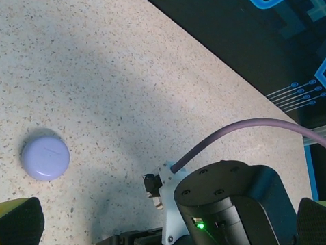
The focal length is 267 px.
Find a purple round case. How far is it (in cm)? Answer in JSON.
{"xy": [45, 155], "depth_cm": 27.8}
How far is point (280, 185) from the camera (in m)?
0.170
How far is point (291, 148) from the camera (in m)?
0.778
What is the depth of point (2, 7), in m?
0.318
